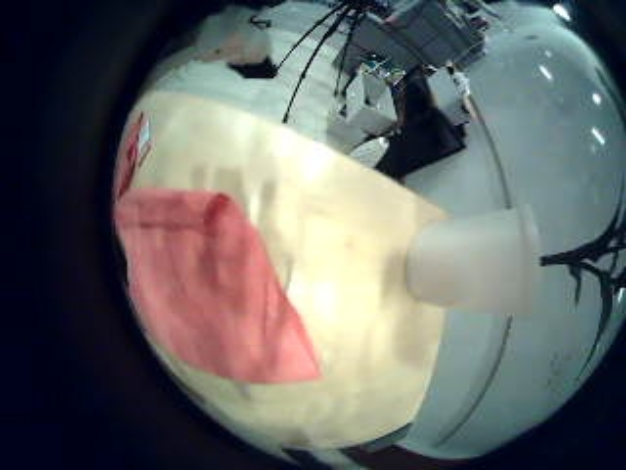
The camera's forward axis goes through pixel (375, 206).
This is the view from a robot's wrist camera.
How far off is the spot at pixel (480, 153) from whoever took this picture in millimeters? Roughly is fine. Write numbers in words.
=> seven hundred ninety-two millimetres
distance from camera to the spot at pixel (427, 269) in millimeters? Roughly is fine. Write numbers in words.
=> two hundred nineteen millimetres
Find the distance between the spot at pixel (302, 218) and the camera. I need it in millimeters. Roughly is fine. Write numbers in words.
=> one hundred sixty-eight millimetres
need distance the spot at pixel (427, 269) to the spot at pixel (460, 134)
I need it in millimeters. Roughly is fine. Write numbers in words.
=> one thousand millimetres
